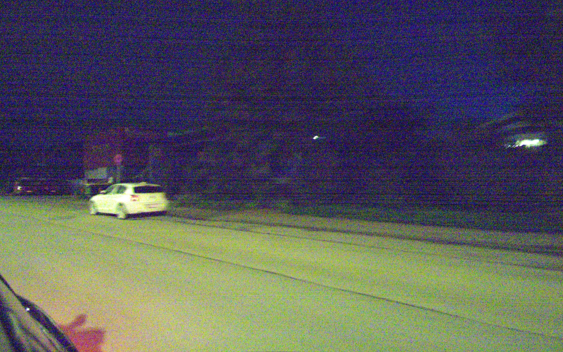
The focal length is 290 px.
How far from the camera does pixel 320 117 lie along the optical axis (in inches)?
544

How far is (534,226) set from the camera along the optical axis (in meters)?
7.09

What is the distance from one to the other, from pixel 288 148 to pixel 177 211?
625 centimetres

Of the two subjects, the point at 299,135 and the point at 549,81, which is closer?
the point at 549,81

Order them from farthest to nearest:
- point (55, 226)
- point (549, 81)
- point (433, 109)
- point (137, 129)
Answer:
point (137, 129) > point (433, 109) > point (55, 226) > point (549, 81)

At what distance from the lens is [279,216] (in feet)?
36.3

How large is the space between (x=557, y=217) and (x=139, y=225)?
11.8m

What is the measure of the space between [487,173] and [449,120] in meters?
13.9

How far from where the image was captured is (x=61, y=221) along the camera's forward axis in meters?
11.5

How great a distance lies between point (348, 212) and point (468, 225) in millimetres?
3428

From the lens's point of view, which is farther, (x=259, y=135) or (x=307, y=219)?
(x=259, y=135)

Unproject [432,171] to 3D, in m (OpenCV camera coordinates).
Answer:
(7.49, -0.21, 14.69)

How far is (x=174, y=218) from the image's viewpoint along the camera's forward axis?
1224cm

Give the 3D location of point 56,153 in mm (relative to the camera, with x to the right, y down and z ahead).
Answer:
(-47352, -4627, 61024)

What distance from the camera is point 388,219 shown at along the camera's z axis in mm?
9022

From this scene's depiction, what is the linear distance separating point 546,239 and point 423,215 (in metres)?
2.77

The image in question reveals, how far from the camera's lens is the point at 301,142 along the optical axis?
12797 millimetres

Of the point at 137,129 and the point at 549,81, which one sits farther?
the point at 137,129

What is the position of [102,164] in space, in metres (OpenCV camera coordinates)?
(-20.76, -1.35, 33.76)

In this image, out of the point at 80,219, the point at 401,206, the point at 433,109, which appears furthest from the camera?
the point at 433,109

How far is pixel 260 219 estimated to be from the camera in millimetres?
10564

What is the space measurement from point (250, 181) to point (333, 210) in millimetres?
5164

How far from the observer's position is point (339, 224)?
900 cm
